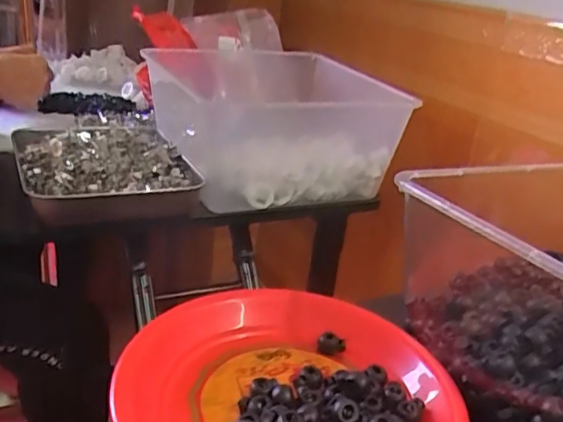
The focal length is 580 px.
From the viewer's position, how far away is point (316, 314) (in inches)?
18.75

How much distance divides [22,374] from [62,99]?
1.494ft

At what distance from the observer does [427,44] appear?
119.0 cm

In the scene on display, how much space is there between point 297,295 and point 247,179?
0.257 m

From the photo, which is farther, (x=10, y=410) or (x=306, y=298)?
(x=10, y=410)

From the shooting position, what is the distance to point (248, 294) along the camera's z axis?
479 mm

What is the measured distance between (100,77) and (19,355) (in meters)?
0.532

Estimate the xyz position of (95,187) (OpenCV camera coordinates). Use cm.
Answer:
(-19.8, -2.5, 61.6)

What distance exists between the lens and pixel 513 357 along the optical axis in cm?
38.7

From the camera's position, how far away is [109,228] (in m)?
0.626

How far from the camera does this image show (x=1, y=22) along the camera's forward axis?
1.155 m

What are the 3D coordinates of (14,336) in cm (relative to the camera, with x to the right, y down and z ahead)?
(-38.3, 18.0, 83.0)

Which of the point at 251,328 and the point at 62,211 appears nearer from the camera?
the point at 251,328

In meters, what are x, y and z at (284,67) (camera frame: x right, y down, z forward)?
(0.005, -0.230, 0.927)

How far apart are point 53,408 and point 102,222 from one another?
475 mm

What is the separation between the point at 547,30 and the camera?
91.6 cm

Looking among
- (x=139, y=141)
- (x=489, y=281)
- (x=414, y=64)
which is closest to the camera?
(x=489, y=281)

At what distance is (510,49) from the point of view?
1.070 metres

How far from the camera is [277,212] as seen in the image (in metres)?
0.748

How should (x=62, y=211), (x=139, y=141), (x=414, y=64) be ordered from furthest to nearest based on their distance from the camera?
1. (x=414, y=64)
2. (x=139, y=141)
3. (x=62, y=211)

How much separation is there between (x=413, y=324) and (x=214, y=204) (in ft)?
1.023

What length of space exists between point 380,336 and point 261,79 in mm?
601

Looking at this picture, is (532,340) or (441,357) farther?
(441,357)
